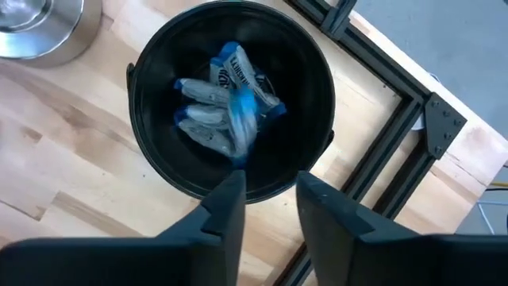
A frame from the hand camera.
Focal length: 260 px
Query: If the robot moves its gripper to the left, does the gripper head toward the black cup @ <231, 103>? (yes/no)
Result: yes
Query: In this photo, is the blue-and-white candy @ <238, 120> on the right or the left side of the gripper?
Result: left
